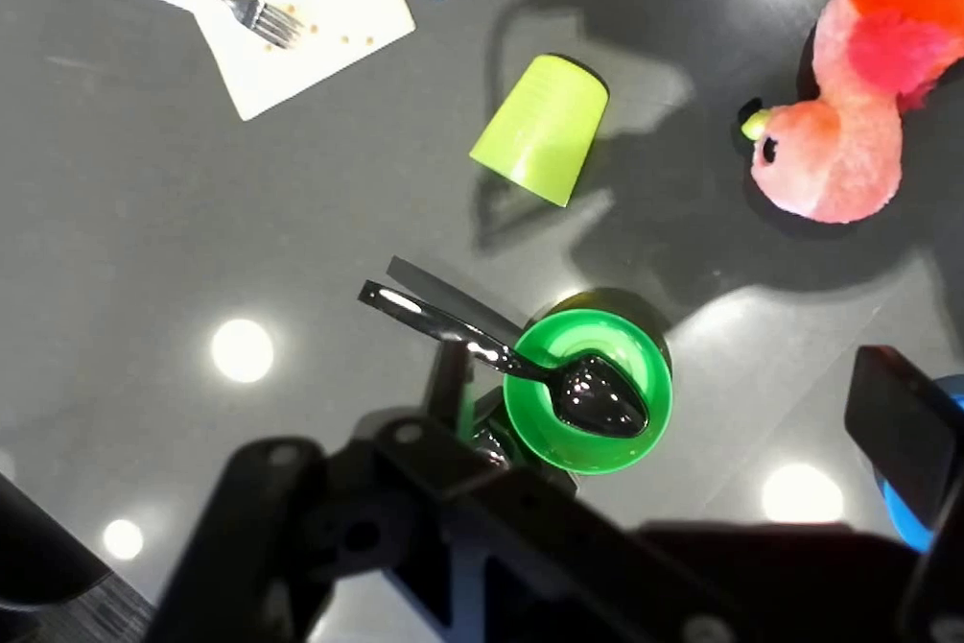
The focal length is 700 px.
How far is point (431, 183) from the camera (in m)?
0.548
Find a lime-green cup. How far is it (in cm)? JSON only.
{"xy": [531, 147], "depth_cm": 45.5}
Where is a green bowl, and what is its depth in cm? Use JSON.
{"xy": [575, 332], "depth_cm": 53.1}
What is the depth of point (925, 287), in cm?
48.7
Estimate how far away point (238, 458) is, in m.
0.107
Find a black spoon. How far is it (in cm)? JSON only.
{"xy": [596, 399], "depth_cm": 52.1}
